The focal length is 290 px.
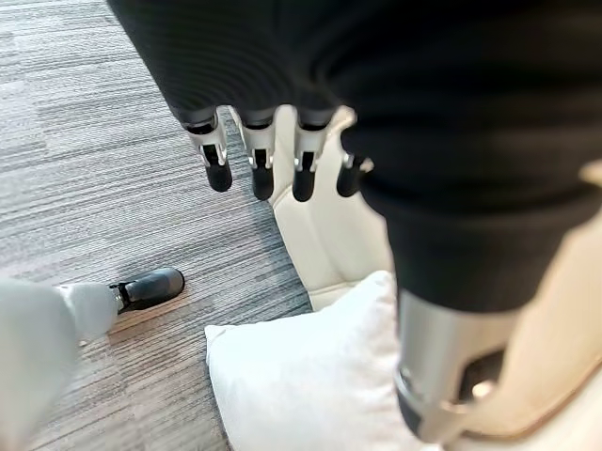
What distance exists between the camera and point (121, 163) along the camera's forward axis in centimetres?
61.1

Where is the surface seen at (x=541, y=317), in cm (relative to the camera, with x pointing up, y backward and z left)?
(-8.3, -33.7, -26.6)

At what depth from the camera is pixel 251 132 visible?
134mm

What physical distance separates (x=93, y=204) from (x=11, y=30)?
1.410 ft

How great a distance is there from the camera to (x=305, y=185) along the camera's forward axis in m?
0.18

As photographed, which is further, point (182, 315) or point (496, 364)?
point (182, 315)

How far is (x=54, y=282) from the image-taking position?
0.53 metres

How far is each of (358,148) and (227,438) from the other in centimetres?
65.0

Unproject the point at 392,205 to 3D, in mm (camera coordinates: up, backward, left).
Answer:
(8, -61, -18)

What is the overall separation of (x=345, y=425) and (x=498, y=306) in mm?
326

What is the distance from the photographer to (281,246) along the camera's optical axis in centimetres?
67.5

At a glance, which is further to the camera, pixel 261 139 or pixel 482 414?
pixel 482 414

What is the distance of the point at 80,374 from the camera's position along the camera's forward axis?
0.52 metres

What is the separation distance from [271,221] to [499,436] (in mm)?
532

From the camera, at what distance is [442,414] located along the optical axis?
0.08m

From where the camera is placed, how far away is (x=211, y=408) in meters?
0.56

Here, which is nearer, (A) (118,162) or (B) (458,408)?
(B) (458,408)
